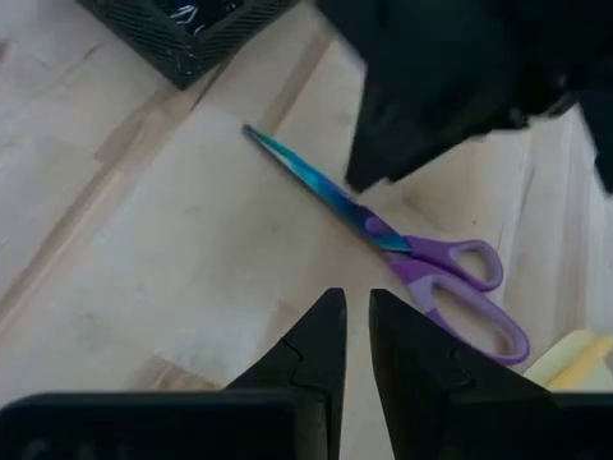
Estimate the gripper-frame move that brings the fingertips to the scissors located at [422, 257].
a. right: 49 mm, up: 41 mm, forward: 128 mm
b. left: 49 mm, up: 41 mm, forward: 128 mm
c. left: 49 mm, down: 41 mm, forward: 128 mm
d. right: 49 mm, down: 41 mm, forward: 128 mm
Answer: d
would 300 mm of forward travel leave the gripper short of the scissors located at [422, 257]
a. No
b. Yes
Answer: a
